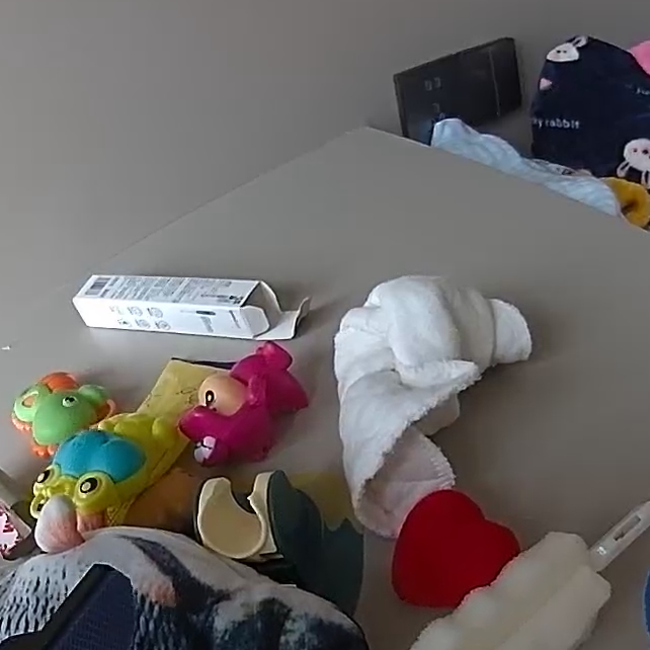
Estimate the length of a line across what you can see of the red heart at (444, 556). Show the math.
Real size ≈ 4.4 cm
Edge pixels: (408, 602), (481, 510)
Size in the image = √((481 − 408)² + (602 − 510)²) = 117 px
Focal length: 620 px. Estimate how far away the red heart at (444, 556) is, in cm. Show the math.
Depth = focal length × real size / size in the image = 620 × 4.4 / 117 = 23.3 cm
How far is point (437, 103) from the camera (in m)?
0.588
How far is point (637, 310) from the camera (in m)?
0.325
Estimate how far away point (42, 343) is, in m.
0.394
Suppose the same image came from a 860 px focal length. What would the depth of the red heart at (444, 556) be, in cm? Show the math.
Depth = focal length × real size / size in the image = 860 × 4.4 / 117 = 32.3 cm
